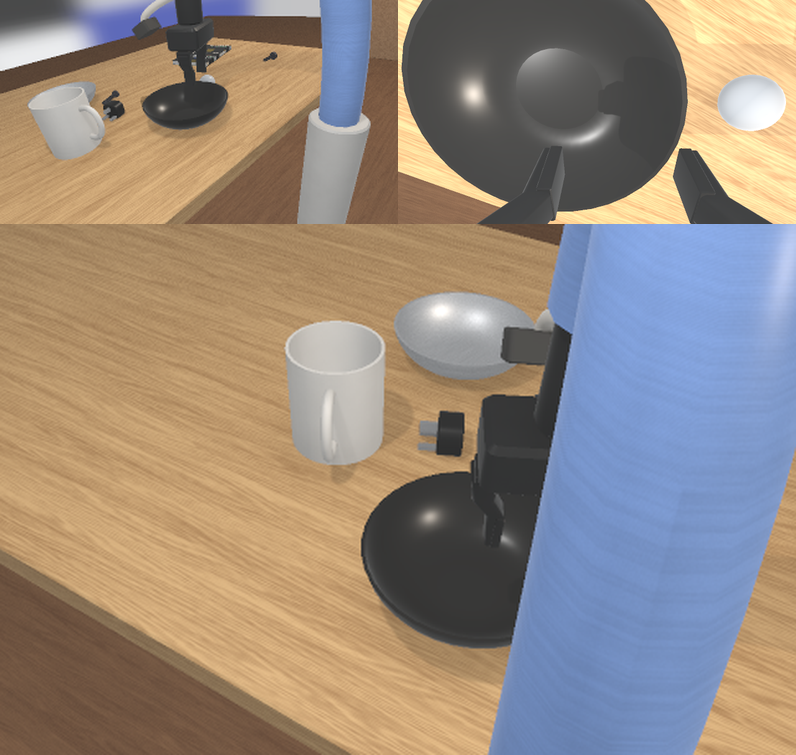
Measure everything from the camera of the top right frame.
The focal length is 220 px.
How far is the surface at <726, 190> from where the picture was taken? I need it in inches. 8.8 in
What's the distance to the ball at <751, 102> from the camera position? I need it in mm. 140 mm
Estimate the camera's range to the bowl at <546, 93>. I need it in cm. 17.5 cm
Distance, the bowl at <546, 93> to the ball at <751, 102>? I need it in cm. 14.3 cm
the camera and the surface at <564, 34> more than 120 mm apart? yep
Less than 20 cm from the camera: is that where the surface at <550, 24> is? yep
